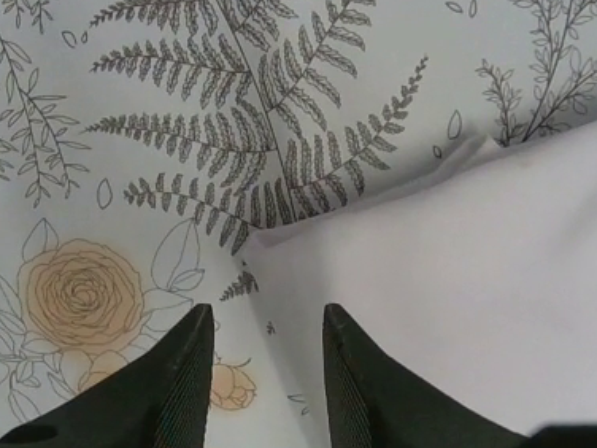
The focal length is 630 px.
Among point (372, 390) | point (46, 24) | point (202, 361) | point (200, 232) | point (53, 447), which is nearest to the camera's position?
point (53, 447)

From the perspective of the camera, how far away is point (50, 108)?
7.15 inches

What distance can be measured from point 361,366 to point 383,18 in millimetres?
115

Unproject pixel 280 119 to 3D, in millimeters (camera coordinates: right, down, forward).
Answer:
(-6, -31, 188)

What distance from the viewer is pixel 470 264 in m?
0.19

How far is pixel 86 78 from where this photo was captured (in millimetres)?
180

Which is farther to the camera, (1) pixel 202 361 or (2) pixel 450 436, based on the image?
(1) pixel 202 361

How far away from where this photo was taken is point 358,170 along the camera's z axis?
19.3cm

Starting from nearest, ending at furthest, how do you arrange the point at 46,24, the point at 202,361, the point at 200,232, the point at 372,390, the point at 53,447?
the point at 53,447, the point at 372,390, the point at 202,361, the point at 46,24, the point at 200,232

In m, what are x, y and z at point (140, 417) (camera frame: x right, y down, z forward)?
(-0.021, 0.025, 0.080)

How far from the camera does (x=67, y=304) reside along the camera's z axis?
7.83 inches

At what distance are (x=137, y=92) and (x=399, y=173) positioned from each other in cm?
8.3

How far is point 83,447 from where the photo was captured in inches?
2.59

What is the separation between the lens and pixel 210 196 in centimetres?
19.2

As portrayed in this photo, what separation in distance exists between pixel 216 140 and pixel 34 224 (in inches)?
2.49

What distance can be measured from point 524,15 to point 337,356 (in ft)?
0.41

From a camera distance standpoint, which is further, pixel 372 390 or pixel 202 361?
pixel 202 361

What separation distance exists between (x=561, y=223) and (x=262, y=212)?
89 mm

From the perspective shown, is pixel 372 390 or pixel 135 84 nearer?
pixel 372 390

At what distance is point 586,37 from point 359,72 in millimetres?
68

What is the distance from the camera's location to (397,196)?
7.13 inches

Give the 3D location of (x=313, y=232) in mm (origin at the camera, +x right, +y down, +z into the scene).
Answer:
(4, 2, 175)

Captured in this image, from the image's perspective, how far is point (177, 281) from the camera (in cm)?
20.0
